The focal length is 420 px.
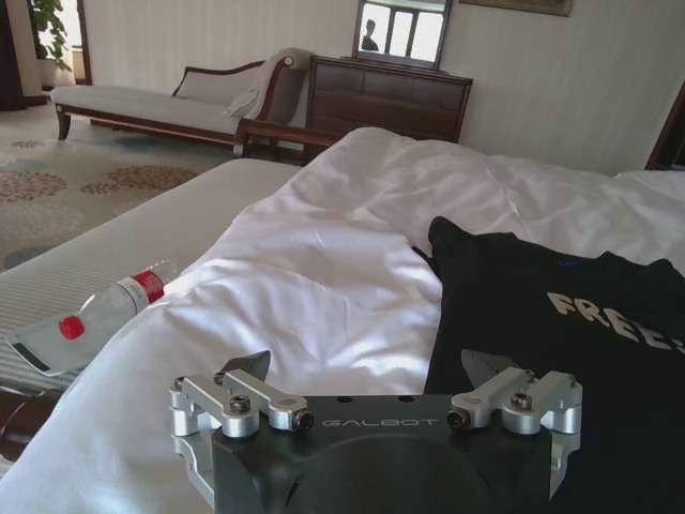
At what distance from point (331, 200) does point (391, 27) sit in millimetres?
3019

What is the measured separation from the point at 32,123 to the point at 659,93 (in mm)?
5067

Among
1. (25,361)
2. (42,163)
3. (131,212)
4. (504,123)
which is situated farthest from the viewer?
(504,123)

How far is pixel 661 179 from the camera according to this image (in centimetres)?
149.1

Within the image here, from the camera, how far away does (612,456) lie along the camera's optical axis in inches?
13.36

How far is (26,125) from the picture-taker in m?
3.501

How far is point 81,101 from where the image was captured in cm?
311.3

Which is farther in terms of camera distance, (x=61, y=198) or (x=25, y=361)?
(x=61, y=198)

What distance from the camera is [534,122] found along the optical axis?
11.108 ft

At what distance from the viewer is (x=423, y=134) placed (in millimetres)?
3106

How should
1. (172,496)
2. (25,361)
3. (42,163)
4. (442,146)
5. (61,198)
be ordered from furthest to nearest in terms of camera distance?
1. (42,163)
2. (61,198)
3. (442,146)
4. (25,361)
5. (172,496)

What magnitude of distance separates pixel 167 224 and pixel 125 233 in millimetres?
103

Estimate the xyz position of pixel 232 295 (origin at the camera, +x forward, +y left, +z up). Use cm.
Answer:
(40.2, 10.6, -3.0)

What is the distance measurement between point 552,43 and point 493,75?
45.7 centimetres

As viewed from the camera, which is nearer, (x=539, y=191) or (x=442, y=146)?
(x=539, y=191)

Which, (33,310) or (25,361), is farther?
(33,310)

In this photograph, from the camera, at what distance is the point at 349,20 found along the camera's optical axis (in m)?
3.280

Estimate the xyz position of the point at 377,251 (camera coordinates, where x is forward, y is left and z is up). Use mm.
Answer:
(569, -44, 17)

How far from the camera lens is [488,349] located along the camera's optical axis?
427 mm

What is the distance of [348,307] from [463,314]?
128mm

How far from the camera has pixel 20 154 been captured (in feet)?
9.195

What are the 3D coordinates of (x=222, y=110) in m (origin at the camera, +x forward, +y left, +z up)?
(3.169, 0.923, 1.152)

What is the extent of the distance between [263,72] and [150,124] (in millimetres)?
944
